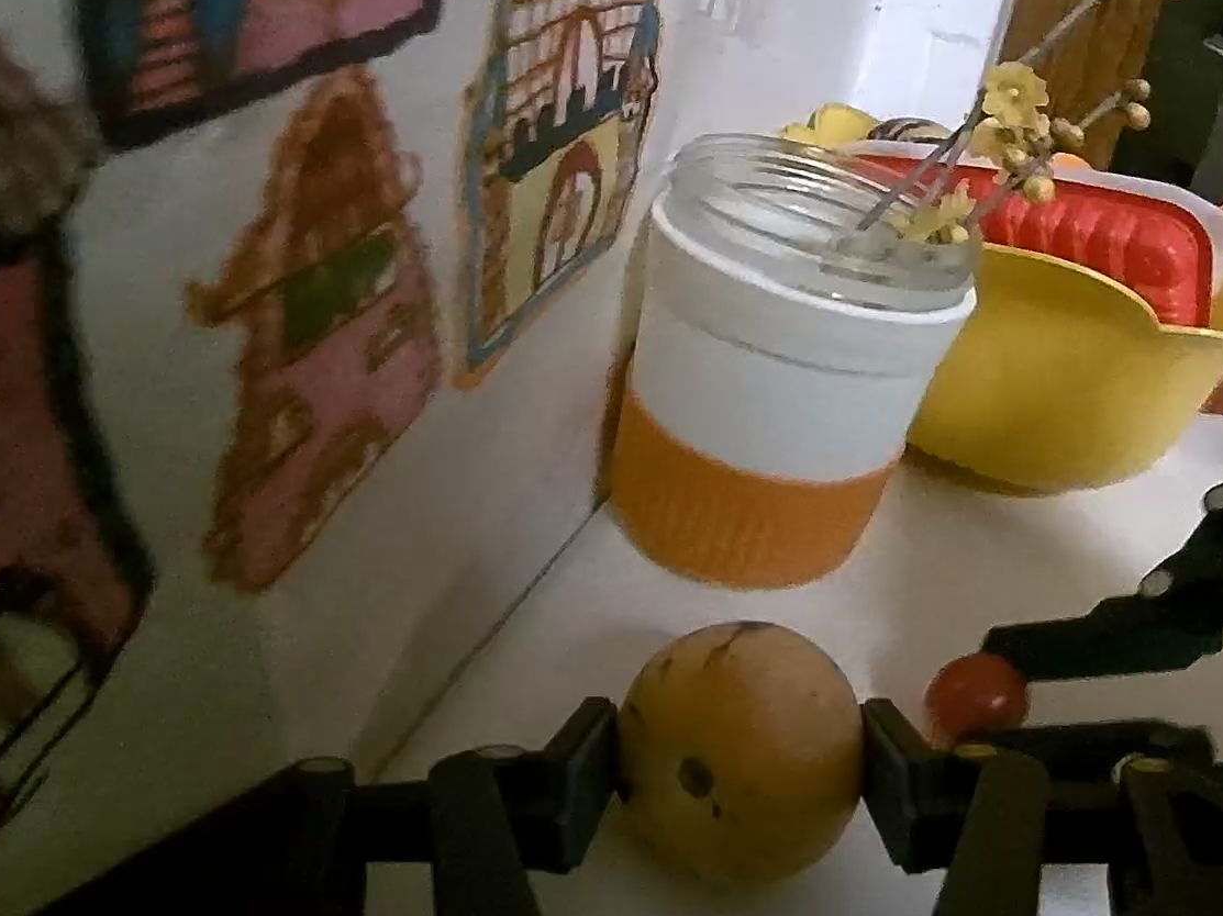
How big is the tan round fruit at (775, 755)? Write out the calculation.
Physical size ≈ 4.2 cm
Opposite edges: (621, 760), (860, 753)
Size in pixels = sqrt((860 - 621)^2 + (760 - 753)^2) = 239 px
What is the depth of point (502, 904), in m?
0.07
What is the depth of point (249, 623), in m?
0.09
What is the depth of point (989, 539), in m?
0.28
